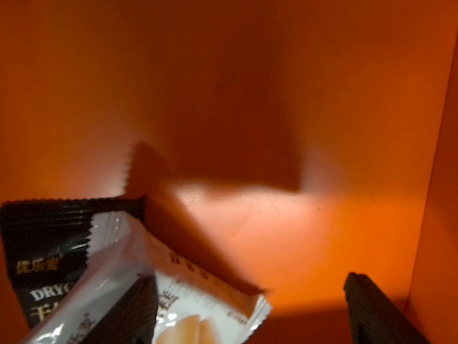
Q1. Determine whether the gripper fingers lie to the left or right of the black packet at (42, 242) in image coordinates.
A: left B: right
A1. B

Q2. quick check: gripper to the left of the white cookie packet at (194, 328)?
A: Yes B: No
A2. B

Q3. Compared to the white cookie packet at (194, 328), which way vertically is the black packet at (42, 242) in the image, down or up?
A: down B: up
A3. B

